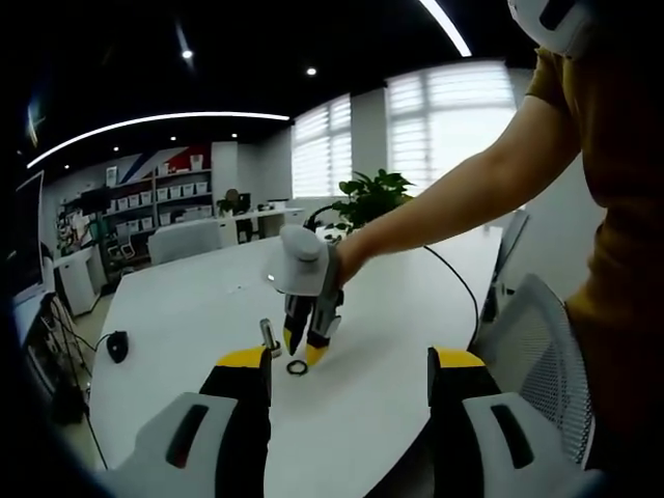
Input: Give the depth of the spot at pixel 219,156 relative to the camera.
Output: roughly 149.1 inches
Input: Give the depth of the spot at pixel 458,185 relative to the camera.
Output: roughly 9.1 inches
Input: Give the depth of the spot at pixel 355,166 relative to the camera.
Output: roughly 109.4 inches
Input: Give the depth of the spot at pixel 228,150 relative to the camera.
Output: roughly 155.0 inches
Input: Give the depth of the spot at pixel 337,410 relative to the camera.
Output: roughly 9.2 inches
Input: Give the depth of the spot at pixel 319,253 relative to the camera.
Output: roughly 8.9 inches
